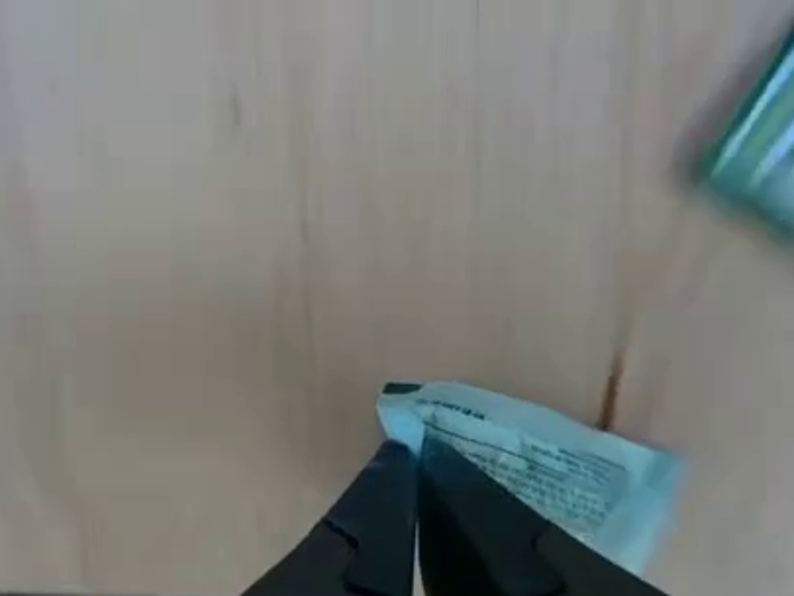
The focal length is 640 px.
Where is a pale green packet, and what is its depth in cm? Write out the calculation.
Location: (587, 477)
Endpoints: (419, 384), (668, 522)
Span in pixels = sqrt((668 - 419)**2 + (522 - 384)**2) = 285 px
True span ~ 5.1 cm
Distance from the camera = focal length * true span / span in pixels = 640 * 5.1 / 285 = 11.5 cm
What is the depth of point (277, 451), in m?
0.113
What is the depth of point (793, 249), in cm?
10.2
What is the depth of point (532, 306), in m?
0.106
